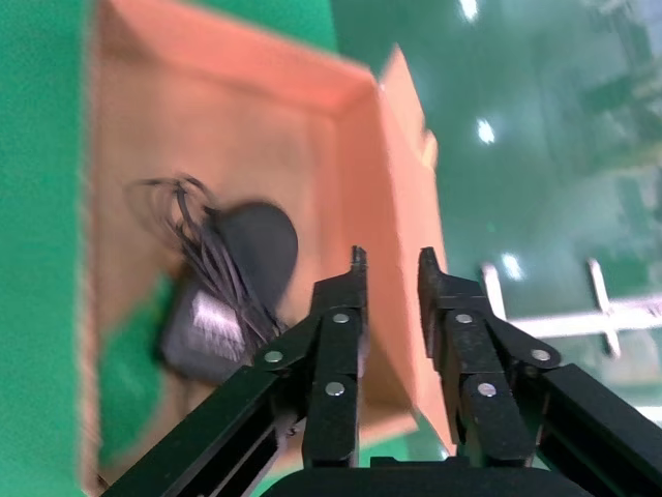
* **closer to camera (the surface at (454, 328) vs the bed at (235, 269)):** no bed in this image
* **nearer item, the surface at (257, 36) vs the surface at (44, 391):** surface at (44, 391)
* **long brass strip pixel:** no long brass strip in this image
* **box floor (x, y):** (235, 115)
